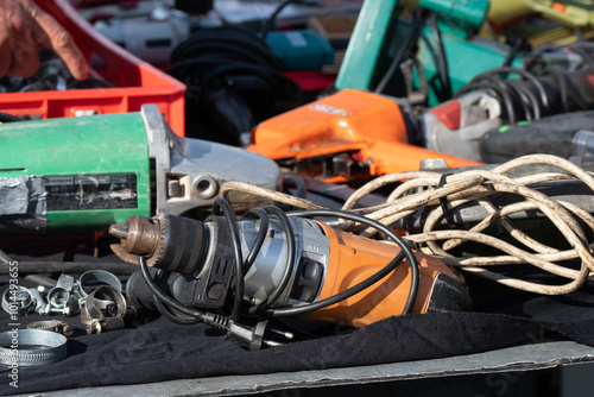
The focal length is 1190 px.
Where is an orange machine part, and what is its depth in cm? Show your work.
Position in the image: (346, 134)
Opposite edges: (256, 127), (476, 163)
Apparent size = sqrt((476 - 256)^2 + (163 - 127)^2) = 223 px
Real size: about 24.7 cm
Depth = focal length * real size / apparent size = 1190 * 24.7 / 223 = 131.8 cm
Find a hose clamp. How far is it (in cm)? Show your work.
Position in the image: (92, 281)
Opposite edges: (73, 290), (115, 276)
Apparent size = sqrt((115 - 73)^2 + (290 - 276)^2) = 44 px
Real size: about 3.9 cm
Depth = focal length * real size / apparent size = 1190 * 3.9 / 44 = 105.5 cm
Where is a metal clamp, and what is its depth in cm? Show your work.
Position in the image: (103, 310)
Opposite edges: (87, 332), (118, 291)
Apparent size = sqrt((118 - 87)^2 + (332 - 291)^2) = 51 px
Real size: about 4.1 cm
Depth = focal length * real size / apparent size = 1190 * 4.1 / 51 = 95.7 cm
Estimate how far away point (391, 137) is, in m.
1.326
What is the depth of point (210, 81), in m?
1.597
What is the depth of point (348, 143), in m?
1.304
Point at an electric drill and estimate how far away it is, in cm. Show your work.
Position in the image: (284, 270)
Opposite edges: (117, 252), (466, 288)
Apparent size = sqrt((466 - 117)^2 + (288 - 252)^2) = 351 px
Real size: about 26.5 cm
Depth = focal length * real size / apparent size = 1190 * 26.5 / 351 = 89.8 cm
